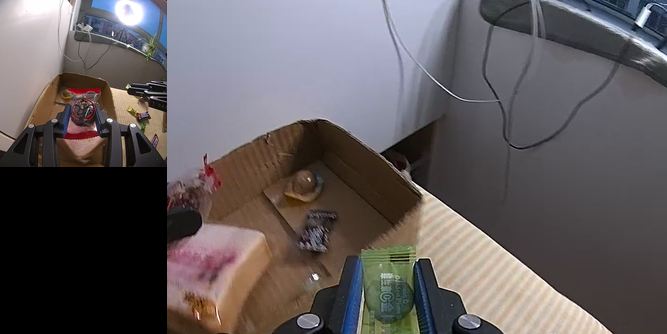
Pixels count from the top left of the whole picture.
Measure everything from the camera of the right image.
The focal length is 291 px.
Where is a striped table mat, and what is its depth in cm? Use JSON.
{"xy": [476, 296], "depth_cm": 22.6}
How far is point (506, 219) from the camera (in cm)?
65.7
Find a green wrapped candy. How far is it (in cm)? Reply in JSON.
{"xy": [388, 301], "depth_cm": 11.3}
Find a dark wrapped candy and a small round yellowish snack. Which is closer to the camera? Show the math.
Dark wrapped candy: pixel (317, 231), depth ≈ 25.0 cm
Small round yellowish snack: pixel (303, 184), depth ≈ 28.8 cm
Comparison: 25.0 < 28.8
Closer to the camera: dark wrapped candy
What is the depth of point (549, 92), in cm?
42.9
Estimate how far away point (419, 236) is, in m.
0.27
